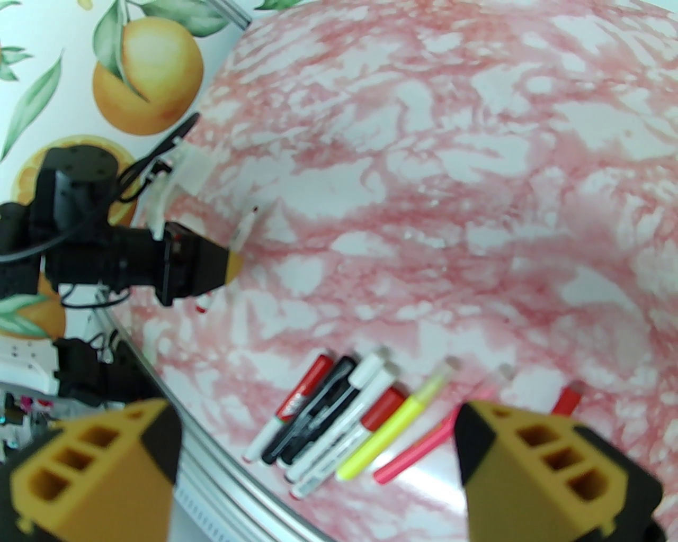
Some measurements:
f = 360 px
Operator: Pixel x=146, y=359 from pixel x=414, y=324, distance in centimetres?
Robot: 40.6 cm
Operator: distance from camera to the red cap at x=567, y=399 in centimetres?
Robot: 17.6 cm
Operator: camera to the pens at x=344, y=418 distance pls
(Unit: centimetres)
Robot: 26.5 cm
